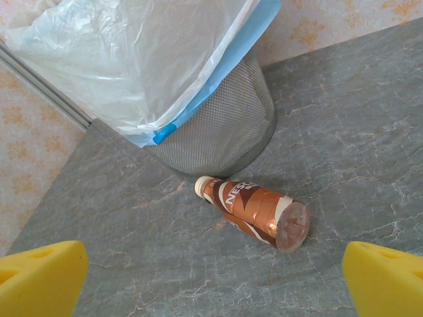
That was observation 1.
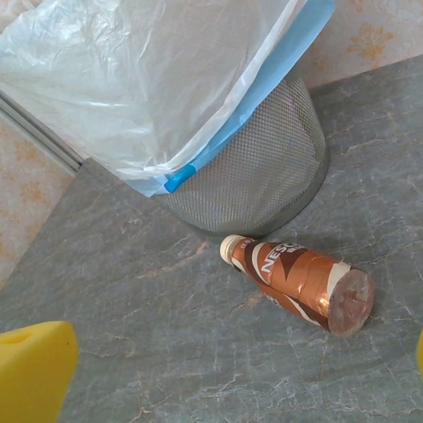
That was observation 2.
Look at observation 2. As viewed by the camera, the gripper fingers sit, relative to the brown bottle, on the left.
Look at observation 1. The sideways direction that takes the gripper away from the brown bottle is left.
